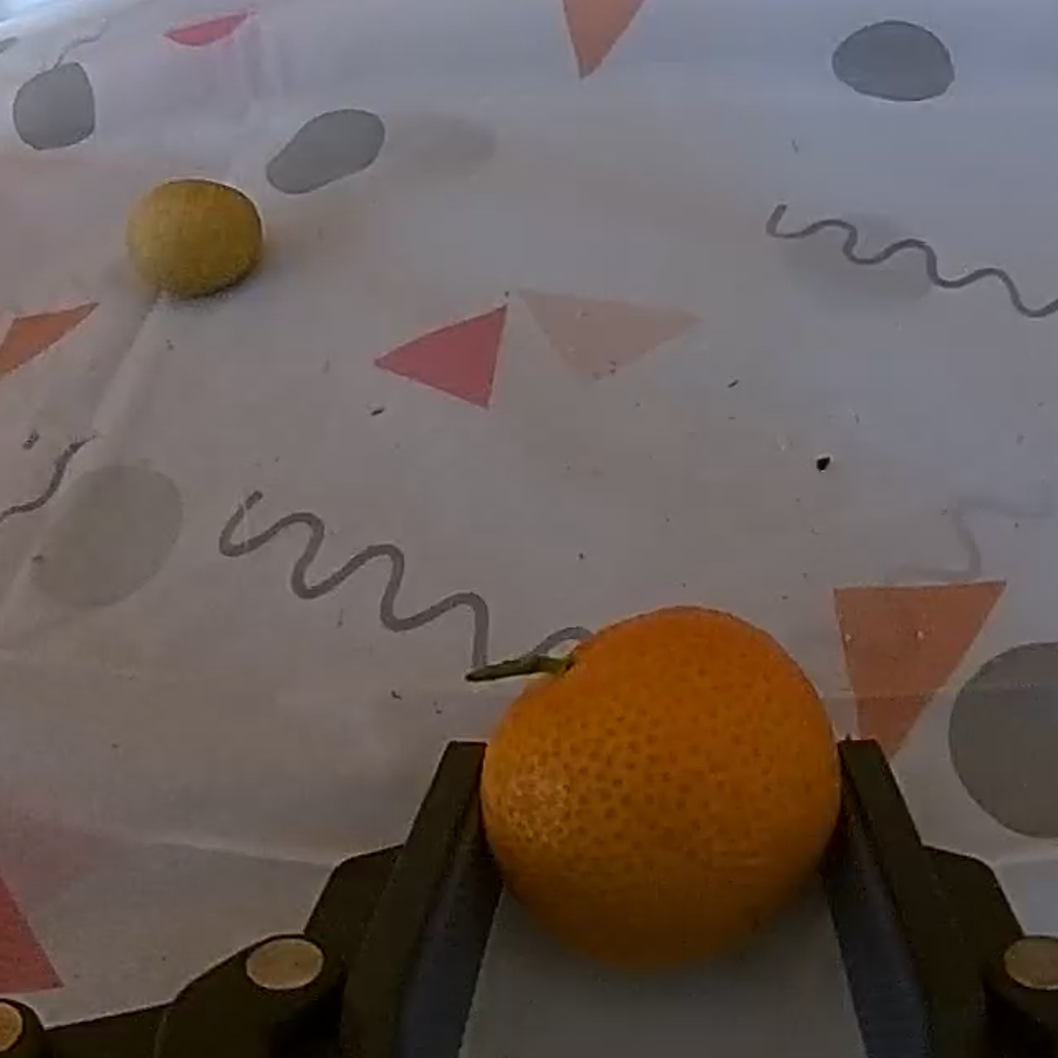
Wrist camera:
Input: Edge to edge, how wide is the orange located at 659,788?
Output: 1.5 inches
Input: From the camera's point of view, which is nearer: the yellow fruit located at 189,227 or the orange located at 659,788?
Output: the orange
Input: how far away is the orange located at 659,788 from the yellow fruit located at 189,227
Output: 6.2 inches
